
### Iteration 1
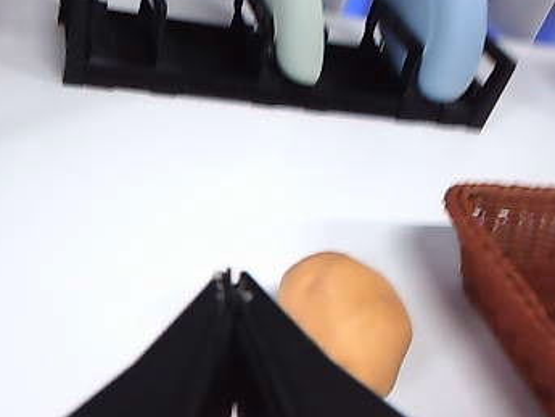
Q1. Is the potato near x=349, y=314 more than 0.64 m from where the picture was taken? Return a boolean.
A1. false

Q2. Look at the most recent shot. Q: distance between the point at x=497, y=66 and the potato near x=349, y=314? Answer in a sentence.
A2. The 3D distance between the point at x=497, y=66 and the potato near x=349, y=314 comes to 0.399 m.

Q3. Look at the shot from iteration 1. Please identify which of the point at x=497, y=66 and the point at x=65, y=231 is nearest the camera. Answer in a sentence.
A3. Comparing the point at x=497, y=66 with the point at x=65, y=231, the nearer to the camera is the point at x=65, y=231.


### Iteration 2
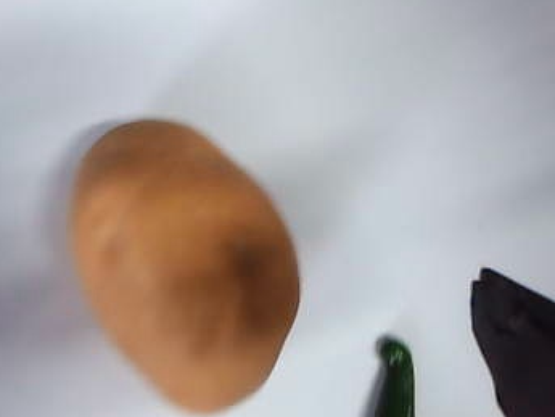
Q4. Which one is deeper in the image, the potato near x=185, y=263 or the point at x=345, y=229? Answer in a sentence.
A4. Of the point at x=345, y=229 and the potato near x=185, y=263, the one sitting further away is the point at x=345, y=229.

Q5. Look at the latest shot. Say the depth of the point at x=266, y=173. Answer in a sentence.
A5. The distance between the lens and the point at x=266, y=173 is 0.288 m.

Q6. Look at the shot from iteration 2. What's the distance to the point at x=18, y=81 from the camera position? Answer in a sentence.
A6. The point at x=18, y=81 lies at roughly 0.271 m from the camera.

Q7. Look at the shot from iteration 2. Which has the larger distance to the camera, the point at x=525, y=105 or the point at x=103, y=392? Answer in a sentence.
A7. Comparing the point at x=525, y=105 with the point at x=103, y=392, the object at greater depth is the point at x=525, y=105.

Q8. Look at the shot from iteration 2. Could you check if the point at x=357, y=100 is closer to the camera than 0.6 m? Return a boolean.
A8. true

